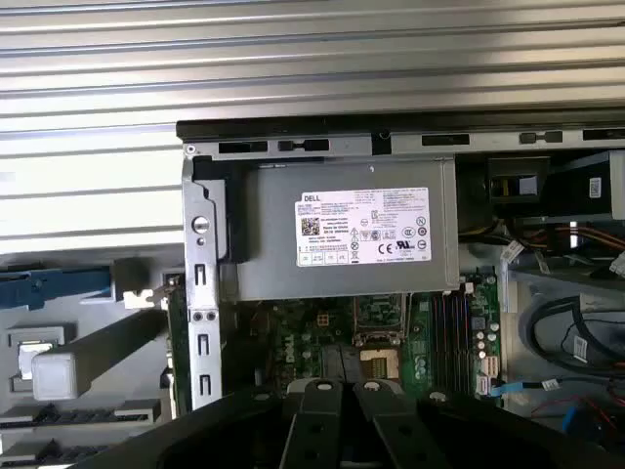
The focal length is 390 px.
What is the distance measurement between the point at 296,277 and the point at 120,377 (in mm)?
258

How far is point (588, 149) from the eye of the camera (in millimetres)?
227

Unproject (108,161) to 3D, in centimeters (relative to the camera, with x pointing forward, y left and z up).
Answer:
(37.7, 20.1, 7.6)

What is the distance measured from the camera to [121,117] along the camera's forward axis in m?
0.377

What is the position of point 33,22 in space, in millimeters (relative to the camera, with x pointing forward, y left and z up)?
(375, 274, 212)

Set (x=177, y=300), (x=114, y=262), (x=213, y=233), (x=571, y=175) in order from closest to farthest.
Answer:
(x=213, y=233) < (x=571, y=175) < (x=177, y=300) < (x=114, y=262)

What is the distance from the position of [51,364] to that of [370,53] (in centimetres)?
36.8

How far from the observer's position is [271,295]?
0.223 metres

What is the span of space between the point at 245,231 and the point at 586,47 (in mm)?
394

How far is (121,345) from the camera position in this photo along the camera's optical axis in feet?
1.013

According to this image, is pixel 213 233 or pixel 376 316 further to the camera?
pixel 376 316

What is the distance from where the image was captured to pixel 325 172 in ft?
0.730

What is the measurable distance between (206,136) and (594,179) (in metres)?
0.236

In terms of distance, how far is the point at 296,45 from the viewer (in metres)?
0.377

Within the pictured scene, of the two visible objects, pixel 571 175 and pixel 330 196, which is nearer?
pixel 330 196

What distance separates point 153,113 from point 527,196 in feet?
1.102

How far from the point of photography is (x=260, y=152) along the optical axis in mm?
212

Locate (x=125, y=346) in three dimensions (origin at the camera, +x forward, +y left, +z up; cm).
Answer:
(31.7, 15.6, -8.9)

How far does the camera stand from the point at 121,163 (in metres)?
0.377

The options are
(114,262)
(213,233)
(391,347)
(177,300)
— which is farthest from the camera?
(391,347)

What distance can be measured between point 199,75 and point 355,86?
0.154 metres

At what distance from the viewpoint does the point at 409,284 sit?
224mm

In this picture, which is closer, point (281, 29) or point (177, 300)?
point (177, 300)
